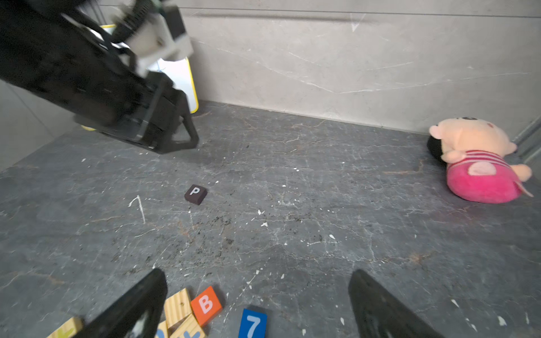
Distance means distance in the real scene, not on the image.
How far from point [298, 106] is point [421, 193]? About 0.361 m
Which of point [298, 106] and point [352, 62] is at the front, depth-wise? Point [352, 62]
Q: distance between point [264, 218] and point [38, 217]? About 0.405 m
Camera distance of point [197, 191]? About 0.353 m
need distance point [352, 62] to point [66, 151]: About 0.730 m
